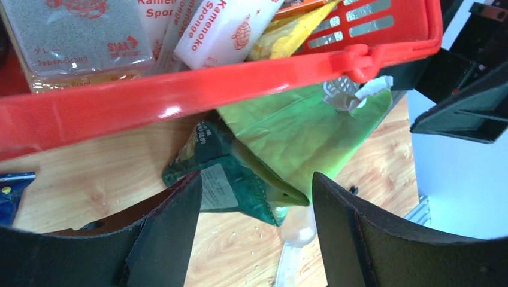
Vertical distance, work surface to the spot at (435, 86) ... 0.218 m
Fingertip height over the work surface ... 0.196 m
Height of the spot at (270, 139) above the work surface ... 0.174 m
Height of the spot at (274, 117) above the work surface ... 0.163 m
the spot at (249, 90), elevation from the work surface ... 0.234 m
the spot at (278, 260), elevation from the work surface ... 0.000 m
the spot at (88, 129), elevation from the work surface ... 0.229 m
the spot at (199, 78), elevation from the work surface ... 0.234 m
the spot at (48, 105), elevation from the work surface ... 0.230 m
